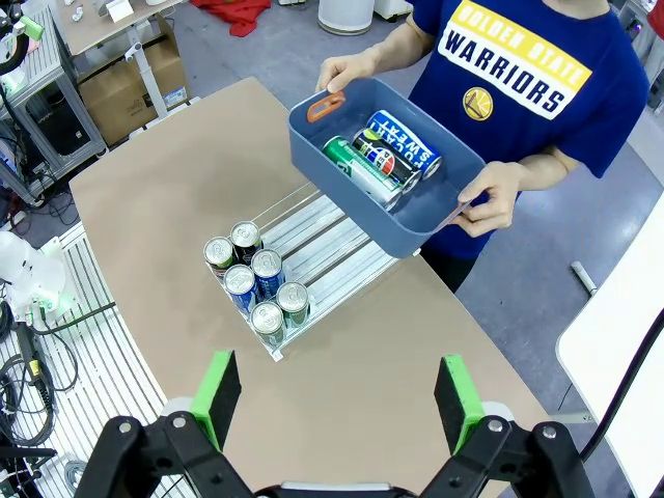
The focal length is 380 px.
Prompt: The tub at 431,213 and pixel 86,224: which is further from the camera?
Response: Pixel 86,224 lies farther out.

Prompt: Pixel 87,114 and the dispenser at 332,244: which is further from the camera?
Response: Pixel 87,114 lies farther out.

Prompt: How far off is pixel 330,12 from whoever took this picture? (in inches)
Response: Maybe 85.2 inches.

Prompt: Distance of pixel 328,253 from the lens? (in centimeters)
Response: Pixel 328,253 sits about 77.1 centimeters away.

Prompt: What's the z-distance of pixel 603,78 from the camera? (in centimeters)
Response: I'd estimate 40.6 centimeters.

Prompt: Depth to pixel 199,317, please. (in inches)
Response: Maybe 27.8 inches.

